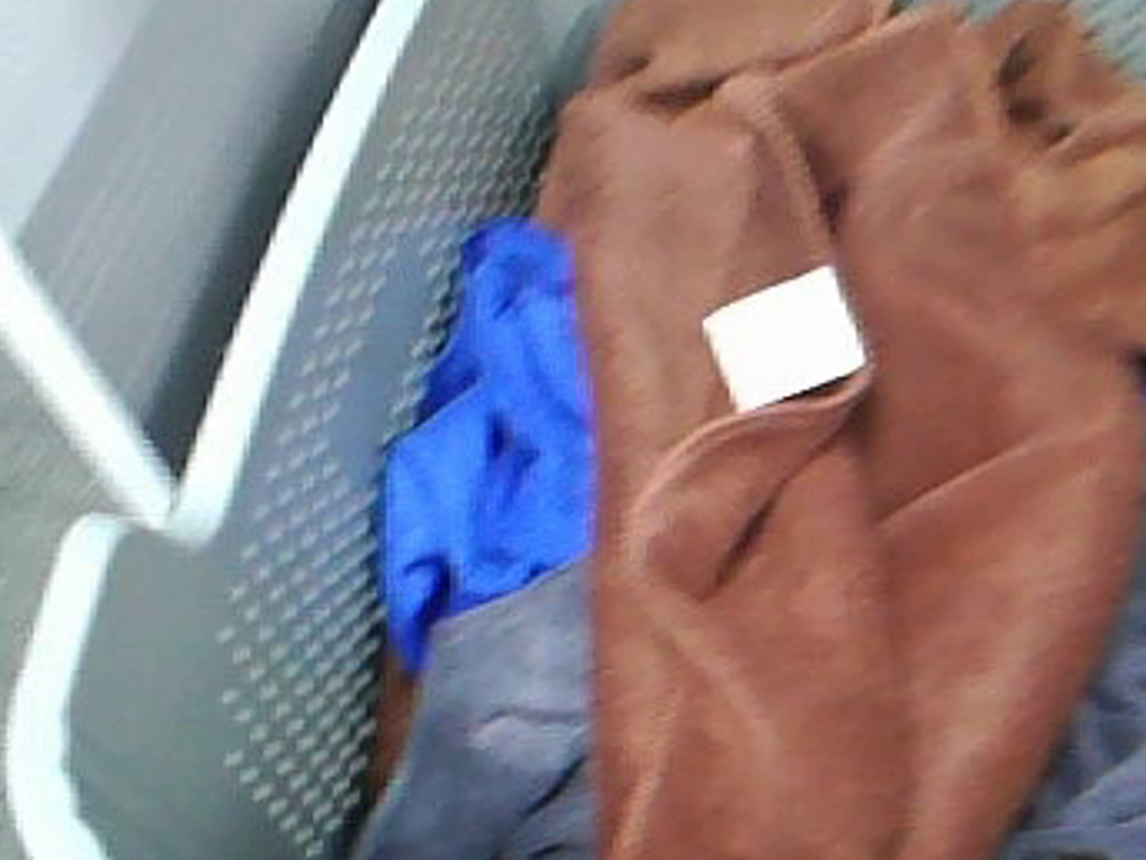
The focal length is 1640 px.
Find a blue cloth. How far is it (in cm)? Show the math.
Pixel: (488, 485)
Edges: (394, 446), (591, 446)
Size in pixels = 591 − 394 = 197 px
Physical size ≈ 5.3 cm
Distance = focal length × physical size / size in pixels = 1640 × 5.3 / 197 = 44.1 cm
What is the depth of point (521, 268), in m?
0.475
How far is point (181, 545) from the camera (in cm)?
33.6
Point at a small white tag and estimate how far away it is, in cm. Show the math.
Pixel: (784, 341)
Edges: (721, 365), (851, 313)
Size in pixels = √((851 − 721)² + (365 − 313)²) = 140 px
Physical size ≈ 3.5 cm
Distance = focal length × physical size / size in pixels = 1640 × 3.5 / 140 = 41.0 cm
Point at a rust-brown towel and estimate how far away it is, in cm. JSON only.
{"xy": [857, 581], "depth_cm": 39.6}
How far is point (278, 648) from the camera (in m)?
0.386
